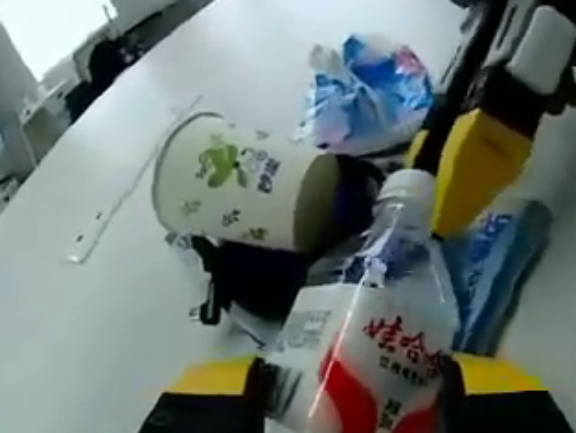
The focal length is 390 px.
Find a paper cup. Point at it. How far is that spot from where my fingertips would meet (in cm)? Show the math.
Where the fingertips would meet: at (337, 346), depth ≈ 12.4 cm
Paper cup: at (229, 183), depth ≈ 17.4 cm
Ahead = object depth - fingertip depth = 17.4 - 12.4 = 5.0 cm
Right of the fingertips ≈ -5.1 cm
Down from the fingertips ≈ -5.6 cm
Straight-line distance = sqrt(ahead^2 + right^2 + down^2) = sqrt(5.0^2 + (-5.1)^2 + (-5.6)^2) = 9.1 cm
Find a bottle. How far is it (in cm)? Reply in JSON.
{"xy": [365, 339], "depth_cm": 10.8}
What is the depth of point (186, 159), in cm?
18.0
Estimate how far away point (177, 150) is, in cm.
18.3
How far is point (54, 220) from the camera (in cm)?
42.7
